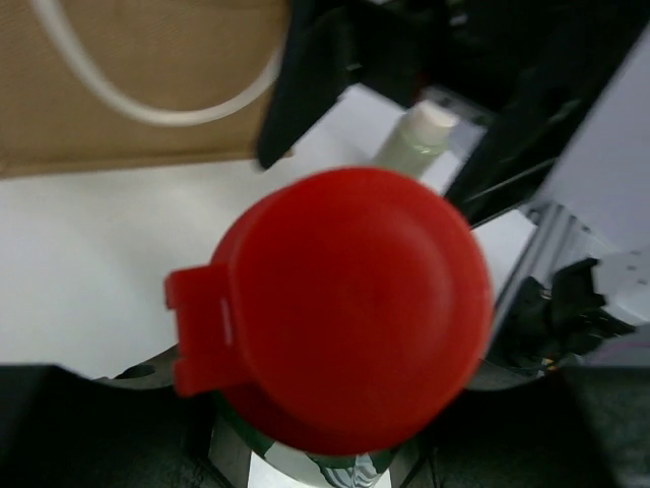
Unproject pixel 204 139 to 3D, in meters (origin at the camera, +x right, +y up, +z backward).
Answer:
(-0.140, 0.124, -0.453)

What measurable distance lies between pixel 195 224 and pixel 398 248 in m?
0.429

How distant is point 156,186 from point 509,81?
39.8 centimetres

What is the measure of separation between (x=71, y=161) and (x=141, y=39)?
0.630 feet

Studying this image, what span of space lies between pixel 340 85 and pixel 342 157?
37.6cm

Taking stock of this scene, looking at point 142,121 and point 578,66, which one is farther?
point 142,121

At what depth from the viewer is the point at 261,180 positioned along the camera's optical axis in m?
0.515

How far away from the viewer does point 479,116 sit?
0.192m

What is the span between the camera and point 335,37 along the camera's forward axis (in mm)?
187

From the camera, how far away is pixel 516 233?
64.2 cm

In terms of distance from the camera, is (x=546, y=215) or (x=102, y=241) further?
(x=546, y=215)

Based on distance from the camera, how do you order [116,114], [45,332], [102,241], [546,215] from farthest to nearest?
[546,215]
[102,241]
[116,114]
[45,332]

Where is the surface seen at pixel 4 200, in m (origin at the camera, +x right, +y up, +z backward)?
(-0.324, 0.047, -0.394)

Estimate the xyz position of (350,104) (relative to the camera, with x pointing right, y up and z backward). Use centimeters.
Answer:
(4.0, 23.7, -65.3)

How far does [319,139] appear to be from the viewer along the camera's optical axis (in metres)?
0.588

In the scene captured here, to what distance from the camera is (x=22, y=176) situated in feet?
1.345

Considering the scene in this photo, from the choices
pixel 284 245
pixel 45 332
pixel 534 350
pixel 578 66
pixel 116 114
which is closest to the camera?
pixel 284 245

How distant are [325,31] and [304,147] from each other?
394 mm

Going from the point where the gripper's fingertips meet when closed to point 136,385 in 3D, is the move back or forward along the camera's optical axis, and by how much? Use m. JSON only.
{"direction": "back", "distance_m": 0.089}

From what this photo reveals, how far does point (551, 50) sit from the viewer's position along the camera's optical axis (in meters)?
0.125

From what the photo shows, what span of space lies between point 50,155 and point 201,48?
0.702ft

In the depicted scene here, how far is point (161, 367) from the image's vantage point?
7.8cm

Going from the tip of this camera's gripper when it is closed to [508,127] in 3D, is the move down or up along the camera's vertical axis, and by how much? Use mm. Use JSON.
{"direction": "up", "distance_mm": 61}

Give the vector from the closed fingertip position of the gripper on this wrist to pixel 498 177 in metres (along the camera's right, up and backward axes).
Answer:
(0.070, 0.047, -0.006)

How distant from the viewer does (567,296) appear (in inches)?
17.33

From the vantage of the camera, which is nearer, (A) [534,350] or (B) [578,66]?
(B) [578,66]

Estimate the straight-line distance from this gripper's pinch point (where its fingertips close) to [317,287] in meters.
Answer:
0.096
